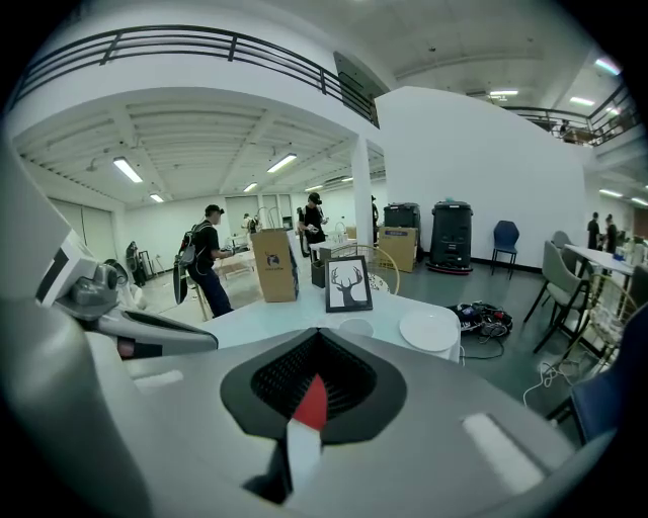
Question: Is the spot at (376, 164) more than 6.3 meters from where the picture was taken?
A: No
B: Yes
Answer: A

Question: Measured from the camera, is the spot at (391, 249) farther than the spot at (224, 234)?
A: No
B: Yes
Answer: A

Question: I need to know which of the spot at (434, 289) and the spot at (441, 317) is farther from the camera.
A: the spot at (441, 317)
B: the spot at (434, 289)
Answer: B

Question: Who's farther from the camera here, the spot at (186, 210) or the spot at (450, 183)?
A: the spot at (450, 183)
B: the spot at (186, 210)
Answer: B

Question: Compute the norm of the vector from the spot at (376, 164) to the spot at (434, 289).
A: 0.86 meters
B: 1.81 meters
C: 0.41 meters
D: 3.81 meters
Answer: D

